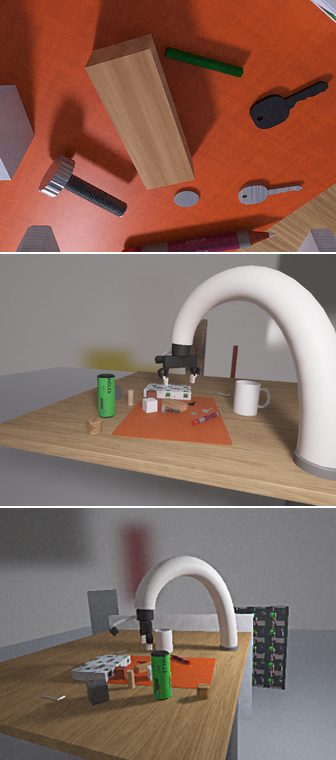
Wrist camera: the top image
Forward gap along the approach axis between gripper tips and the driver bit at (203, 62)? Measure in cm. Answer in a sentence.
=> The driver bit at (203, 62) lies ahead of the gripper tips, along the gripper axis, by 8.5 cm.
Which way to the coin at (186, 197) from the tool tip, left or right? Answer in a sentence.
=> To center on the coin at (186, 197), the arm must translate right.
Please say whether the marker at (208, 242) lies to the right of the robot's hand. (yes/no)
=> Yes
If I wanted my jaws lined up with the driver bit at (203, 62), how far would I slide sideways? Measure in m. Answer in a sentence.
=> The horizontal offset in the image from the tool tip to the driver bit at (203, 62) is 0.015 m right.
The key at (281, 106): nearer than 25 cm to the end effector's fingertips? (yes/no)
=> Yes
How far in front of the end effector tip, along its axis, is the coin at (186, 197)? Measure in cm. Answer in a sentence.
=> Along the gripper's pointing direction, the coin at (186, 197) lies ahead of the fingertips by 8.5 cm.
